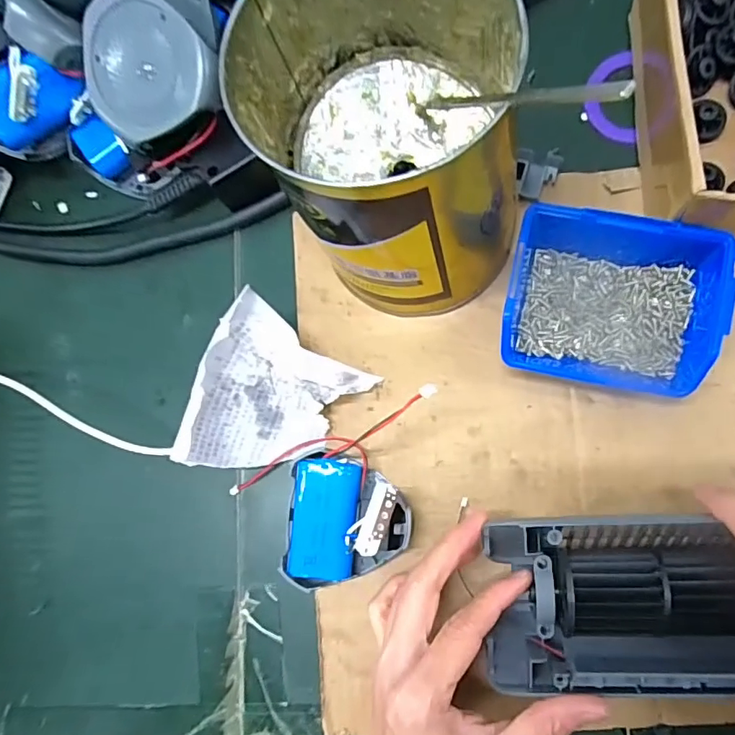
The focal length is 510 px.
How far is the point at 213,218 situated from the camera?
1.227 ft

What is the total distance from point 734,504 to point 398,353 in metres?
0.201

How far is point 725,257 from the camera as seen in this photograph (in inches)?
9.73

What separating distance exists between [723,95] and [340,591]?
0.379 metres

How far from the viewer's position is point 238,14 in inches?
9.79

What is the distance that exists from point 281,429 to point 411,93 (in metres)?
0.199

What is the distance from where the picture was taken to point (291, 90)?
29.2cm

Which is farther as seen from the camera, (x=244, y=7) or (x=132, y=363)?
(x=132, y=363)

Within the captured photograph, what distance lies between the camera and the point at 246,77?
26.0 centimetres

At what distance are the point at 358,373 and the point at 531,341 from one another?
10.7 centimetres

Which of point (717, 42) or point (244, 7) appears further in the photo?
point (717, 42)

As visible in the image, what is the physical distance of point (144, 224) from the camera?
15.32 inches

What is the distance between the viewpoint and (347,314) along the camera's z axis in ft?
1.103

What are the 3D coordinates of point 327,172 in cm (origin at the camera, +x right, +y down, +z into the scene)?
(-1.7, -10.1, 30.6)

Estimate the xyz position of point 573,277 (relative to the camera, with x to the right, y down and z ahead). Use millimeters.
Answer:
(122, -50, 295)

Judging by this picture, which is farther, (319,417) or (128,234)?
(128,234)

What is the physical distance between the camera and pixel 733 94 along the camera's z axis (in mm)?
304

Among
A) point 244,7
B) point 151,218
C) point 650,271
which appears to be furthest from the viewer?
point 151,218

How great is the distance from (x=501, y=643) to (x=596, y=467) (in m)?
0.115

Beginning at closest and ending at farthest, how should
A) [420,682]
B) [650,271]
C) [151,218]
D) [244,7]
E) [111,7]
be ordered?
[420,682]
[244,7]
[650,271]
[111,7]
[151,218]

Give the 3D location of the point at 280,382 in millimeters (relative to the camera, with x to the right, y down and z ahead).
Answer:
(-48, 13, 318)

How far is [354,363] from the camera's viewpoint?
32.5 centimetres

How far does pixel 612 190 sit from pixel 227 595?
343 millimetres
